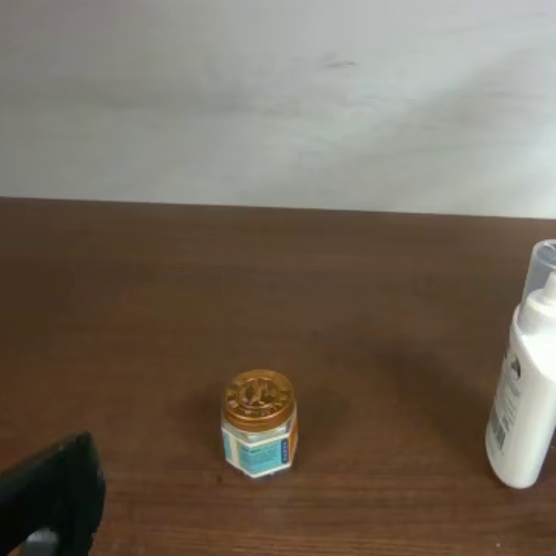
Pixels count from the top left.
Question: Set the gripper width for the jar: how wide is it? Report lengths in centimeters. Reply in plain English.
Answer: The jar measures 4.0 cm across.

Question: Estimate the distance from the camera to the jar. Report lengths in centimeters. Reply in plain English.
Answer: The distance between the lens and the jar is 26.6 cm.

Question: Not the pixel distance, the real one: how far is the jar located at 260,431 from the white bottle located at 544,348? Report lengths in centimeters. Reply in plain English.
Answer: The 3D distance between the jar located at 260,431 and the white bottle located at 544,348 comes to 15.1 cm.

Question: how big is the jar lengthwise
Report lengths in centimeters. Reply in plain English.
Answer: From one end to the other, the jar is roughly 5.9 cm.

